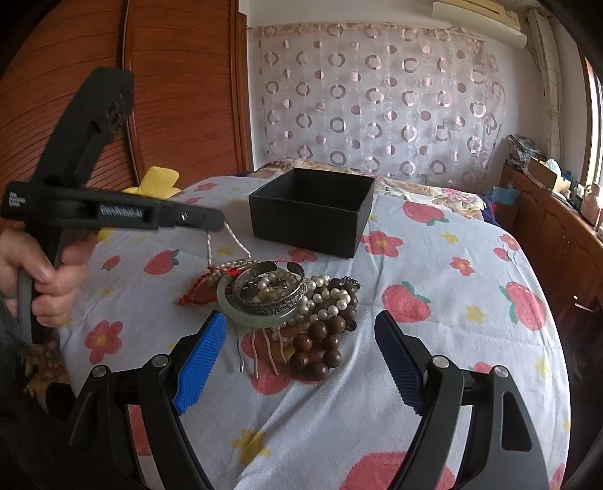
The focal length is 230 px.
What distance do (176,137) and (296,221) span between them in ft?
3.137

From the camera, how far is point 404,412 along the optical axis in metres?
0.115

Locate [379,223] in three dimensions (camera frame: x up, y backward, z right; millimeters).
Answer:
(44, -312, 111)

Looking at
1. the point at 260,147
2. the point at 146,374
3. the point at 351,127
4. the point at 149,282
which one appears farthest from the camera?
the point at 260,147

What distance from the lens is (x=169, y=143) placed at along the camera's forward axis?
82.1 centimetres

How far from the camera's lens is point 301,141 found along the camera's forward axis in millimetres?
2046

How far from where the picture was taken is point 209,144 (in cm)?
105.9

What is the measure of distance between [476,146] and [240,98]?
188.3cm

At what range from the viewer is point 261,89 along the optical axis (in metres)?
1.841

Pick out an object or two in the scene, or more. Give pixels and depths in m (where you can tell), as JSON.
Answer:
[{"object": "wooden bead string", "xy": [320, 339]}, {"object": "cabinet", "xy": [547, 226]}, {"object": "pearl strand", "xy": [209, 250]}, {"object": "bangle", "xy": [241, 313]}, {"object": "bed", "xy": [452, 302], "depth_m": 0.188}, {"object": "box", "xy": [313, 211], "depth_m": 0.230}]

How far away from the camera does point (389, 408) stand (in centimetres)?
11.9

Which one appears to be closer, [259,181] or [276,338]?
[276,338]

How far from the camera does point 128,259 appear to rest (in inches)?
10.17

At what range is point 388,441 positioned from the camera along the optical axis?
0.100m

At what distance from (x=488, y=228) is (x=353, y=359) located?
0.346m

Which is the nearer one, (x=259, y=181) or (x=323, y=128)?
(x=259, y=181)

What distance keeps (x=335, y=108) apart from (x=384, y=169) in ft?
2.328

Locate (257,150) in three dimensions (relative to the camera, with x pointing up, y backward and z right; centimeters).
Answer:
(109.0, -225.4, -45.2)
